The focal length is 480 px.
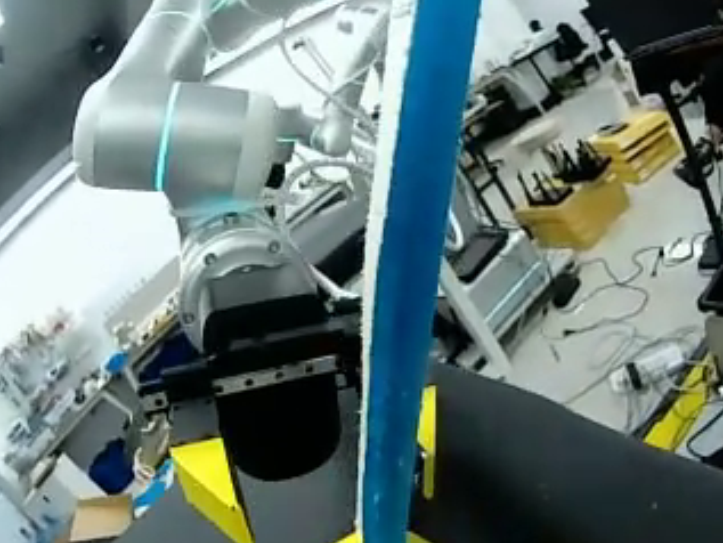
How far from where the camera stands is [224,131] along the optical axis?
1.098ft

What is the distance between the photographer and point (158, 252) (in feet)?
14.275

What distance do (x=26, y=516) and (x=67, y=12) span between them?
4122 millimetres

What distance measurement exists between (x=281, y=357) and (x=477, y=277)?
5.161 feet

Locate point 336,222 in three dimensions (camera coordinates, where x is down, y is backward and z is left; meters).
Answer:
(-0.171, -1.665, 0.087)

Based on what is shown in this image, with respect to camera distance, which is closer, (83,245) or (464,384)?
(464,384)

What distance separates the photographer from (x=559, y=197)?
2.065 metres

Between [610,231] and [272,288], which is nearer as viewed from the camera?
[272,288]

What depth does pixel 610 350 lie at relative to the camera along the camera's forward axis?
141.3cm

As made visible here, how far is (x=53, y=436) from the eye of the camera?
3530 mm

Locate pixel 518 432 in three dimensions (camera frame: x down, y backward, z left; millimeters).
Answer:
(104, -294, -104)

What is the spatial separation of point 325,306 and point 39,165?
4542 mm

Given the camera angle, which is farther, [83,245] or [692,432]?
[83,245]

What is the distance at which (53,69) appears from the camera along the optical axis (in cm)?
339.6

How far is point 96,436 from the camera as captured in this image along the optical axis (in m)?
3.758

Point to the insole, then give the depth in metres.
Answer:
[404, 213], 0.060 metres

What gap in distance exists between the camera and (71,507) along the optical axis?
2.685 meters

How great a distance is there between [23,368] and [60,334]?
0.537 meters
